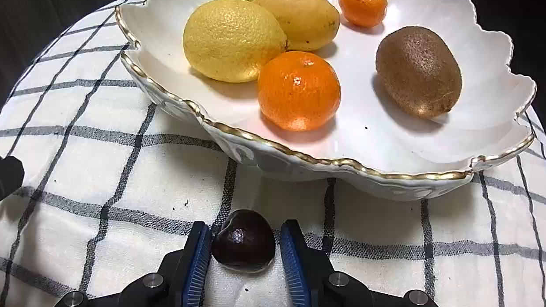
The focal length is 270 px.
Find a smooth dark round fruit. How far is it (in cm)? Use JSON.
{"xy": [245, 247], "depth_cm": 10.5}
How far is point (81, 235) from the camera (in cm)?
12.6
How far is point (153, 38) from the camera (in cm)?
15.1
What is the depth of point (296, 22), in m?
0.169
